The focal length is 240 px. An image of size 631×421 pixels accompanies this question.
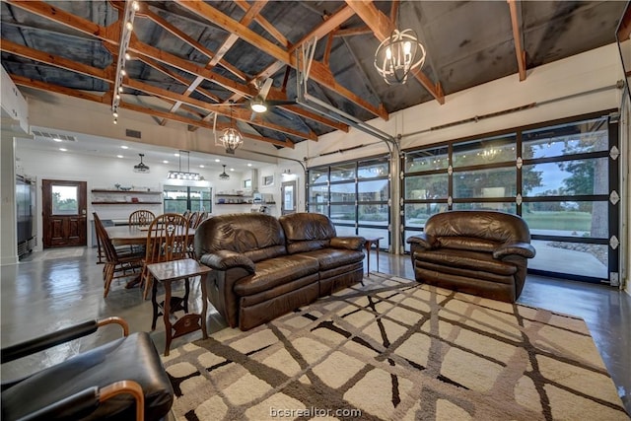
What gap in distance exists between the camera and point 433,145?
17.0 ft

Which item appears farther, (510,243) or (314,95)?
(314,95)

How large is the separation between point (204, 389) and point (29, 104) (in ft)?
21.8

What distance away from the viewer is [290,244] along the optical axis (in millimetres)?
3465

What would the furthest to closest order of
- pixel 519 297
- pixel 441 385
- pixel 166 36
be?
pixel 166 36, pixel 519 297, pixel 441 385

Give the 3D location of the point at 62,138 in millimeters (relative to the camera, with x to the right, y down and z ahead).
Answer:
(-6004, -1709, 5699)

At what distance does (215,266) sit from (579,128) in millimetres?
5537

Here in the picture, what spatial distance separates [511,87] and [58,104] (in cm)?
883

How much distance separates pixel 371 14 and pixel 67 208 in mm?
9331

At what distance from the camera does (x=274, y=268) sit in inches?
100

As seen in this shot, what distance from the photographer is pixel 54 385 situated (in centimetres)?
96

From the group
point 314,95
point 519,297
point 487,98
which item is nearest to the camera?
point 519,297

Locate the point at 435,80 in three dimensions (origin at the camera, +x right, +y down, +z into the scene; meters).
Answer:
(2.32, -2.52, 4.65)

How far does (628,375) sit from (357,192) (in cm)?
550

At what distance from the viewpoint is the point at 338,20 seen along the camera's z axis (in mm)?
3006

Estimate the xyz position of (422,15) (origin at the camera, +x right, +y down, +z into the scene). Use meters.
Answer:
(1.60, -2.93, 3.60)

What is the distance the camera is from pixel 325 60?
412 cm

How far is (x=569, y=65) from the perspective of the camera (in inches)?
145

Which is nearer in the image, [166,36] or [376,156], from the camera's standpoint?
[166,36]

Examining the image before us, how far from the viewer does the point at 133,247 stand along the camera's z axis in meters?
3.54

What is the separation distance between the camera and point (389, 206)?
5941mm

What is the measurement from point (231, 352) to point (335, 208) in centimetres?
585

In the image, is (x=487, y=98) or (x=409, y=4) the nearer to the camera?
(x=409, y=4)
